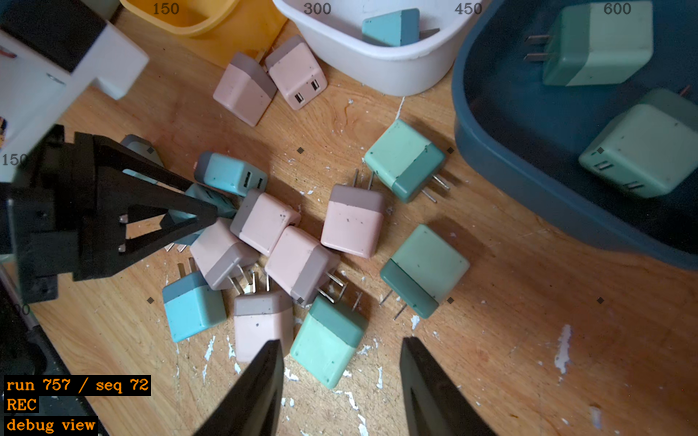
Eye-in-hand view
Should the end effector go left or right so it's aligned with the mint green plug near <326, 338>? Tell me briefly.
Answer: Pretty sure it's left.
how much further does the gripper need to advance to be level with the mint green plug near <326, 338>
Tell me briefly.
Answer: Around 0.053 metres forward.
